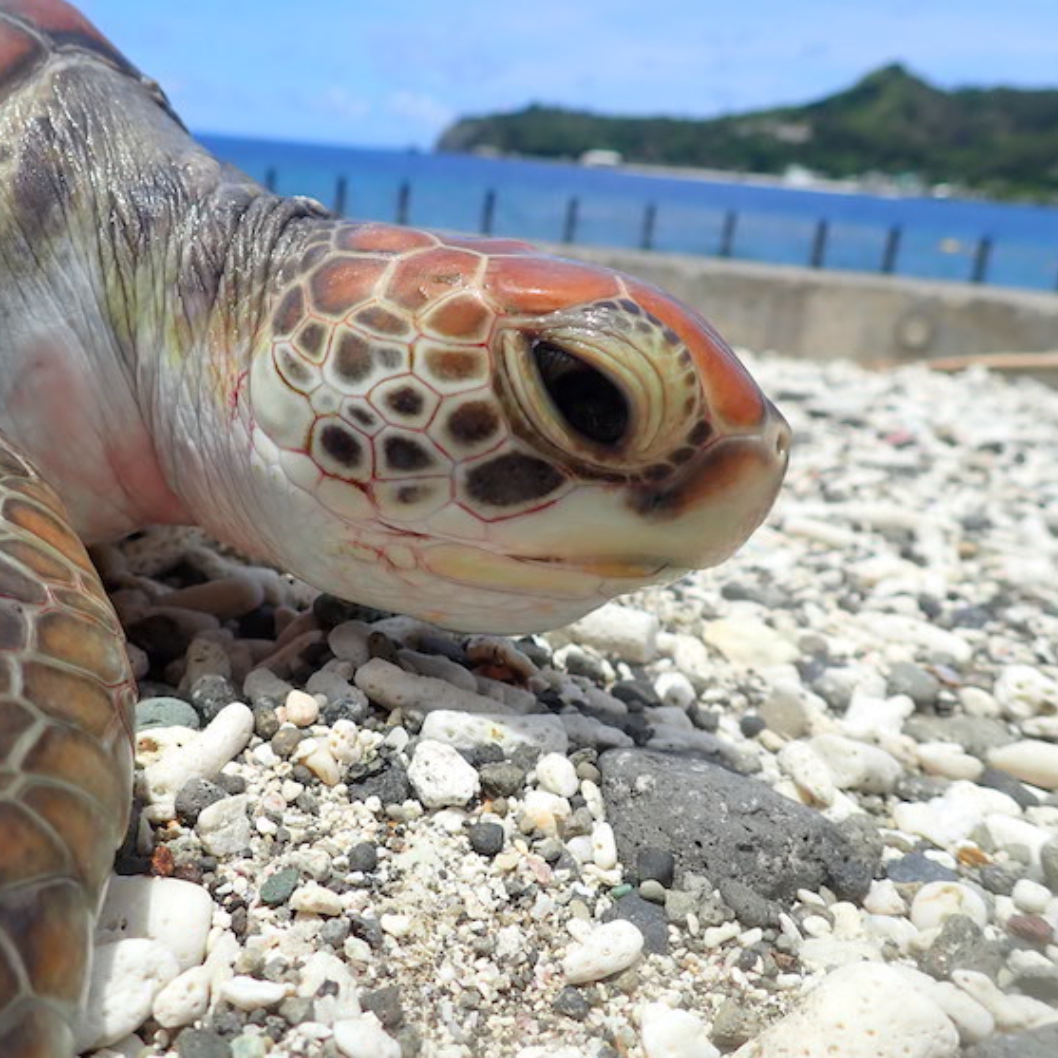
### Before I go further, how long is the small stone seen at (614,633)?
0.027 metres

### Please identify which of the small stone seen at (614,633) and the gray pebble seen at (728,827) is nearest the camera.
the gray pebble

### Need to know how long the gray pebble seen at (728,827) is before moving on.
0.055 metres

